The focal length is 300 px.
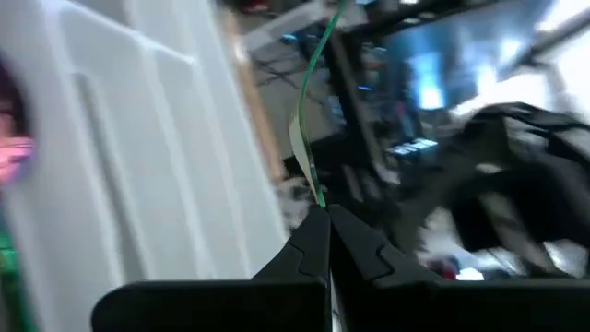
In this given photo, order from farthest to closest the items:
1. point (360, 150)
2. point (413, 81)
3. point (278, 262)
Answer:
point (413, 81) > point (360, 150) > point (278, 262)

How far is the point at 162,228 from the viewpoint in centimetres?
18.6

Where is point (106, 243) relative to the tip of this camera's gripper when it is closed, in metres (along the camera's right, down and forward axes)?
(-0.098, 0.015, 0.027)

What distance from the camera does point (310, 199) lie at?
49.8 centimetres

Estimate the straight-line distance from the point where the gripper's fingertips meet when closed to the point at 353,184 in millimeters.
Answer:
685

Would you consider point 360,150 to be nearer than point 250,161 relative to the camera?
No

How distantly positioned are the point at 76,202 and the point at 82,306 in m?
0.048

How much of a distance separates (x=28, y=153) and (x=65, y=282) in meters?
0.062

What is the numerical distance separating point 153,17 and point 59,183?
17.6 cm

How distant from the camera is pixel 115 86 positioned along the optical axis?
18.4cm

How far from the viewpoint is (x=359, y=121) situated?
81.9cm

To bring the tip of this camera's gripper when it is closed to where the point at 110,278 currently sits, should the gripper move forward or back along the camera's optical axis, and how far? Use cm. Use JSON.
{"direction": "forward", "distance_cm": 2.6}

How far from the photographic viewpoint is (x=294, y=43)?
125.22 inches

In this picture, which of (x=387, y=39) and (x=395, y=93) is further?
(x=395, y=93)

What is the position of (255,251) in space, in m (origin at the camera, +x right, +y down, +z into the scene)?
(-0.038, 0.074, 0.269)

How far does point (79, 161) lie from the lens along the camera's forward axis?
0.449ft

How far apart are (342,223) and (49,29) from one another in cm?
16.1

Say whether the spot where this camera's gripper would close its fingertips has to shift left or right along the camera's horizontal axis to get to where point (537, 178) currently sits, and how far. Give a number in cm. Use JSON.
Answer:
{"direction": "right", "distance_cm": 10.0}

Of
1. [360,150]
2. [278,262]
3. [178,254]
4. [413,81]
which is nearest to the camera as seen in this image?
[278,262]

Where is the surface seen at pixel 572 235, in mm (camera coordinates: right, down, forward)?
(115, 28, 124)

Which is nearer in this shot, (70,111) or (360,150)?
(70,111)

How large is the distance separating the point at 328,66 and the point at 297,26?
2313mm

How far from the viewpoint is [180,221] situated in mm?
186

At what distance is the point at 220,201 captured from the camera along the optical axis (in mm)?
238

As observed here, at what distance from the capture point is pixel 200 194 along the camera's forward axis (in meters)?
0.232

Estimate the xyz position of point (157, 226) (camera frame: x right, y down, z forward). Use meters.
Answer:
(-0.088, 0.036, 0.186)
